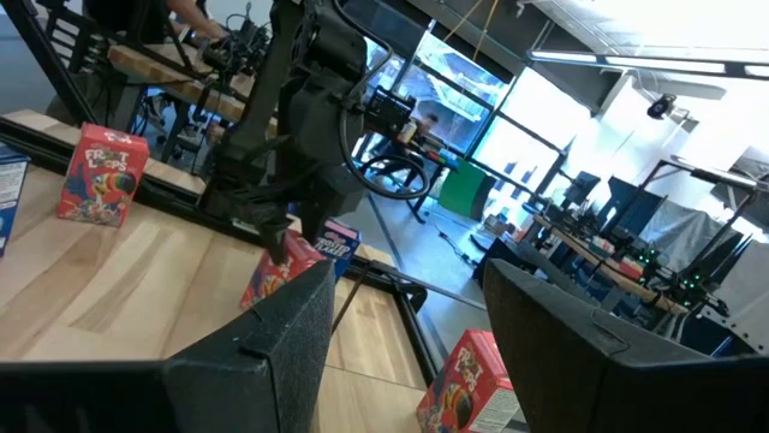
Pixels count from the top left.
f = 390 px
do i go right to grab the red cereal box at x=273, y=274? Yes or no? no
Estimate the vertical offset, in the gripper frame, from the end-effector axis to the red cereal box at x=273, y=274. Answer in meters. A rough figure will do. down by 0.19
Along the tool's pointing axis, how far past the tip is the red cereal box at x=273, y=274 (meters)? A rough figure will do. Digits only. 0.33
